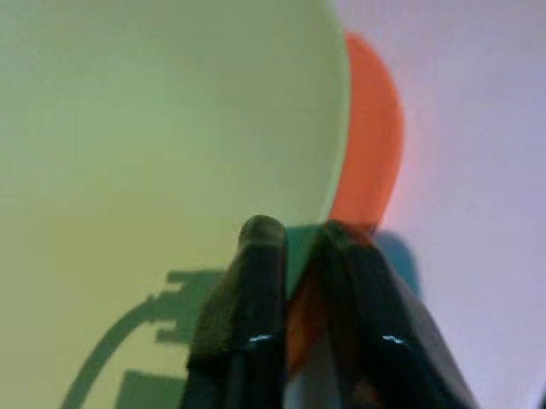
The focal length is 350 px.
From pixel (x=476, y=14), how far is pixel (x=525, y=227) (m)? 0.091m
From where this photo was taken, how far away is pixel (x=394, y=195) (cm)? 11.1cm
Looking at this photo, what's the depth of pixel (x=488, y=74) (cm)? 12.1cm
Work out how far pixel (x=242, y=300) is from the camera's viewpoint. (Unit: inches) 2.5in
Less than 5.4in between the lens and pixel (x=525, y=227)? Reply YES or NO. YES
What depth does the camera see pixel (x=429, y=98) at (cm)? 12.4cm
